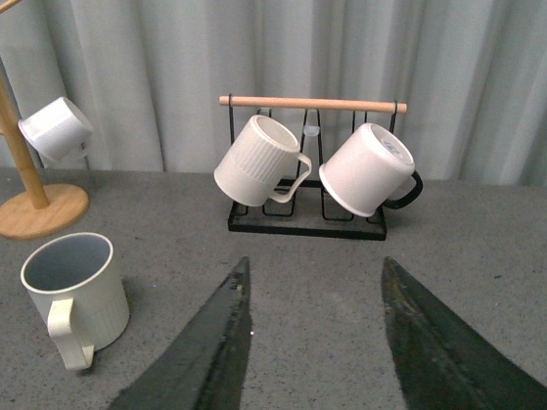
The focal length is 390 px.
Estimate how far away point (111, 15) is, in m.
0.557
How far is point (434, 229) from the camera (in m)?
0.569
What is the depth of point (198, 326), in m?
0.073
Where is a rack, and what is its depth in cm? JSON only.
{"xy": [294, 218], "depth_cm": 58.5}
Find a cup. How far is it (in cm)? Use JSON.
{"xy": [96, 316], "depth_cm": 36.8}
